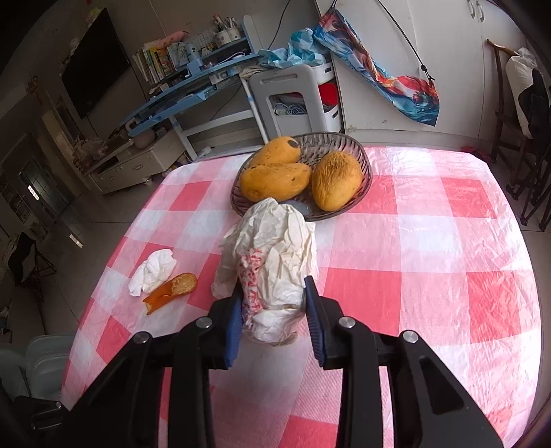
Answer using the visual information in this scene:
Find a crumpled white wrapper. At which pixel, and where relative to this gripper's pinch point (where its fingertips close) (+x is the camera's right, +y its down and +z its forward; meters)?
(272, 262), offset (-0.002, -0.021, -0.028)

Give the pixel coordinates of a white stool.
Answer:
(296,100)

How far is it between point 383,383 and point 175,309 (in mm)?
178

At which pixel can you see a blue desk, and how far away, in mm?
[193,93], 706 mm

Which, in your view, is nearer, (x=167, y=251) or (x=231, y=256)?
(x=231, y=256)

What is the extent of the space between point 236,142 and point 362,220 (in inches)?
55.50

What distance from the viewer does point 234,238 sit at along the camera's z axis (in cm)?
12.0

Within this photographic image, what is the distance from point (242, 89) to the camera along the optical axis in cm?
106.9

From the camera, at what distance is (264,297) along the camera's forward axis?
0.319 ft

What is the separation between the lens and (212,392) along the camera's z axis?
115 millimetres

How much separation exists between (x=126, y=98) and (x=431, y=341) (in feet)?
7.011

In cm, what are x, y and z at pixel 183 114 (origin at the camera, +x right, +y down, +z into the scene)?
(-65.6, -82.4, 124.0)

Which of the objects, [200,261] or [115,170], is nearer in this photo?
[200,261]

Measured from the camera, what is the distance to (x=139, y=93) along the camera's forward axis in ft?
3.830

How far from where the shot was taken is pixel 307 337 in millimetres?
127

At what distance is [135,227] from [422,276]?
0.358 metres

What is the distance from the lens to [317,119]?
855 millimetres

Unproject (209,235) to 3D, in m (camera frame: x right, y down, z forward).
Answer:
(-0.070, 0.006, 0.216)

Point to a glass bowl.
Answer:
[358,151]

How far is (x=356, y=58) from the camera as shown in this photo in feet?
1.949

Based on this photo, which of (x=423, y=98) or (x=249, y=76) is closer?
(x=423, y=98)
